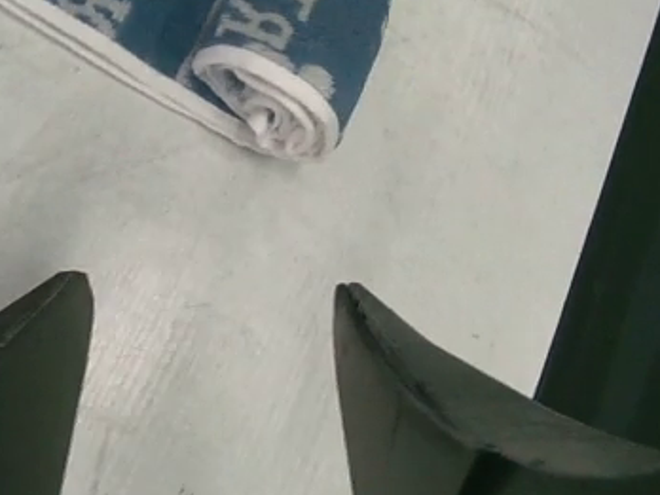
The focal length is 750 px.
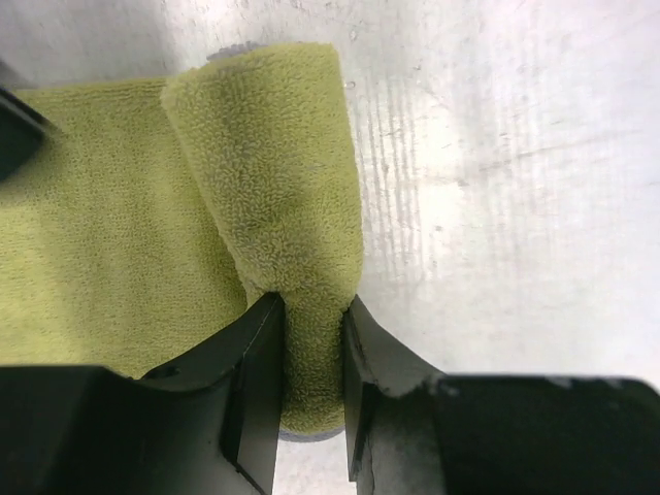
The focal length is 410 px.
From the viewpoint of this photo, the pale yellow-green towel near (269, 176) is 12 cm away.
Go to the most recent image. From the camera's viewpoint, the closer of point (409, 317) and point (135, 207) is point (135, 207).
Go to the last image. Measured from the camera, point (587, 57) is 16 cm away.
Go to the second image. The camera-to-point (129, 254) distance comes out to 15 cm.
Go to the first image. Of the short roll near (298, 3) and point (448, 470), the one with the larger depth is the short roll near (298, 3).
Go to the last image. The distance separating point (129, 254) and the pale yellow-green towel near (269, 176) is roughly 7 cm.
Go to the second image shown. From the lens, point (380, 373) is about 7 cm away.
